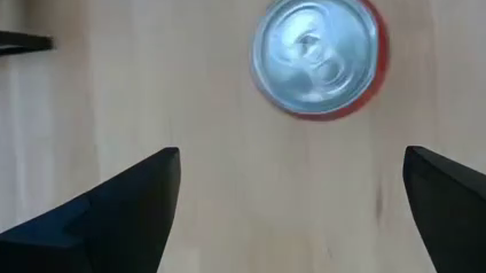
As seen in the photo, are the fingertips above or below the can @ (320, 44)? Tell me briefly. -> The fingertips appear below the can @ (320, 44) in the photo.
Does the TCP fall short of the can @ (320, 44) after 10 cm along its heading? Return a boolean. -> False
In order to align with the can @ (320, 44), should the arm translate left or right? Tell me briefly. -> Right for the can @ (320, 44).
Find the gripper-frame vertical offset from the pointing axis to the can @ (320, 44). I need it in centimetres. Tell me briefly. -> 2.2 cm up in the wrist view.
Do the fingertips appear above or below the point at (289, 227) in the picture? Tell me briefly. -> In the picture, the fingertips are above the point at (289, 227).
